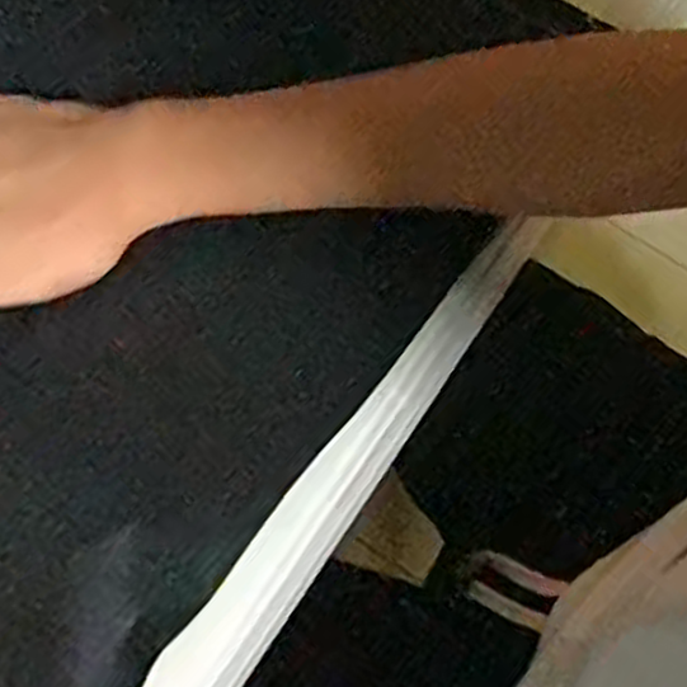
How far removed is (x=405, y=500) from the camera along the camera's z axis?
0.649m

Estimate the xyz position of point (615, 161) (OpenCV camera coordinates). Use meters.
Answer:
(0.110, -0.073, 0.362)

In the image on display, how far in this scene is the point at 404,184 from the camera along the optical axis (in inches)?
15.17

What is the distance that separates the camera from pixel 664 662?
38.7cm

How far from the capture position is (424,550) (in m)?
0.645

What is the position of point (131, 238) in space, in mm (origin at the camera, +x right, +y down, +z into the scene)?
(-84, -45, 397)

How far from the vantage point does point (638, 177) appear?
0.361m

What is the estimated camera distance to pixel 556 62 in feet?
1.166

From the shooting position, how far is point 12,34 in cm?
50.7

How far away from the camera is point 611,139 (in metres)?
0.359

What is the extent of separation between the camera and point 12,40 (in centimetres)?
50.7
